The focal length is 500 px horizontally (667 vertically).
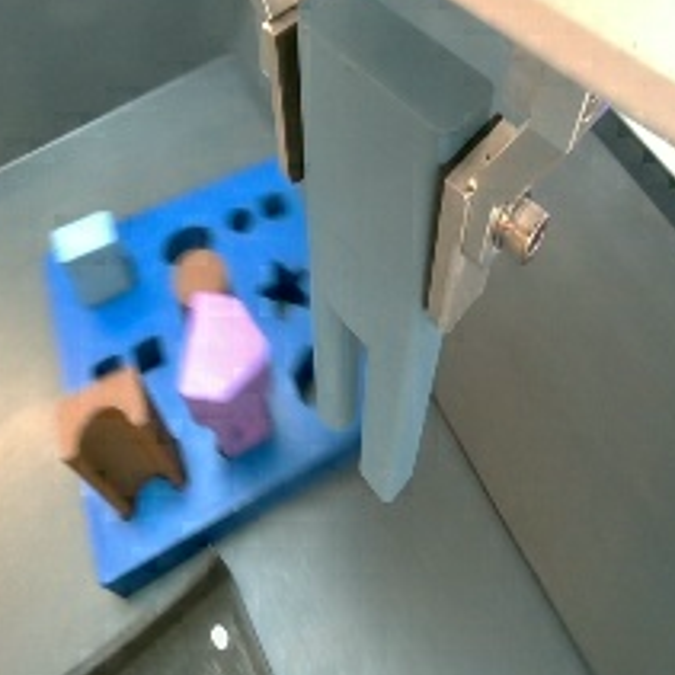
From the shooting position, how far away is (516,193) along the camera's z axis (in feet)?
0.333

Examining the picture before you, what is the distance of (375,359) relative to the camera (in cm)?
17.1

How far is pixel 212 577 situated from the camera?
0.362 metres

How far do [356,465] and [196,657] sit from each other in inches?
6.53

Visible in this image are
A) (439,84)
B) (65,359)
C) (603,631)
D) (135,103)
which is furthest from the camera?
(135,103)

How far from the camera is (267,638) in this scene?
1.276ft

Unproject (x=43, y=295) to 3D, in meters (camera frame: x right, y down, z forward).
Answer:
(-0.284, -0.030, 0.486)

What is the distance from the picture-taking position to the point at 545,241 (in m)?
0.389

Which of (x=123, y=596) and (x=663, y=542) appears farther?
(x=123, y=596)

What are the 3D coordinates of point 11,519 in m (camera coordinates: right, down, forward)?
(-0.265, 0.111, 0.413)

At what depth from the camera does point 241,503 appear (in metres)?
0.376

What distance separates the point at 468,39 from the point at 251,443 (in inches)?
12.27

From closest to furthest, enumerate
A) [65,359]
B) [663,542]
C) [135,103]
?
[663,542] → [65,359] → [135,103]

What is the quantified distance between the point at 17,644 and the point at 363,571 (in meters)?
0.263

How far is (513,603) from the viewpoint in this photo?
1.321 feet

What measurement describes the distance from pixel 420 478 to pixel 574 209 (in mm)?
208

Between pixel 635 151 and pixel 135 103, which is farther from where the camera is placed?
pixel 135 103

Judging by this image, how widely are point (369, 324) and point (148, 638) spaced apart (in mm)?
292

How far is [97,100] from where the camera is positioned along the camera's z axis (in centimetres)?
55.8

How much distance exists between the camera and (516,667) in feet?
1.267

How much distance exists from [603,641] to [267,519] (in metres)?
0.269

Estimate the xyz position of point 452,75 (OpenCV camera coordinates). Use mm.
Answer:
(26, -44, 108)

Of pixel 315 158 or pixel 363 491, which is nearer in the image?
pixel 315 158
